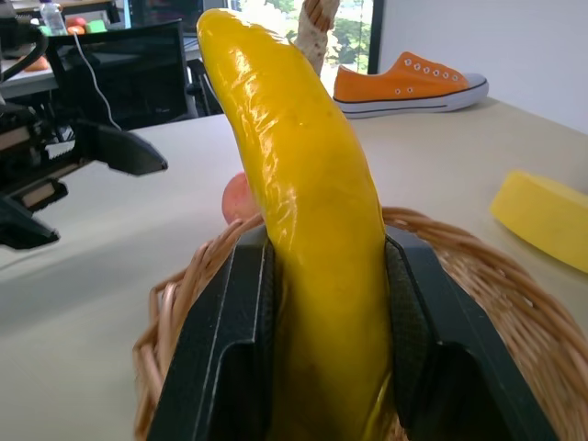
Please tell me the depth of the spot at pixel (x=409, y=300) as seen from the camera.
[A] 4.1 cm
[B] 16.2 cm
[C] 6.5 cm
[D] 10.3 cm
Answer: C
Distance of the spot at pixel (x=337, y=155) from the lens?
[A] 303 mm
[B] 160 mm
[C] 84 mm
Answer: C
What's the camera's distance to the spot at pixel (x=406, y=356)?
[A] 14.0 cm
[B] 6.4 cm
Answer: B
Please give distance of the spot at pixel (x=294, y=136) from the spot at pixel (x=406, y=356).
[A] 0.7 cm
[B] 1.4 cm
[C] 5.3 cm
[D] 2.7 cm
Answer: C
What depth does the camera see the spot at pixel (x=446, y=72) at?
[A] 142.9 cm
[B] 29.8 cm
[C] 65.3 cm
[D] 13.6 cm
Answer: C
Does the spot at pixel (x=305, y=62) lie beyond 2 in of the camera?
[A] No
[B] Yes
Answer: B
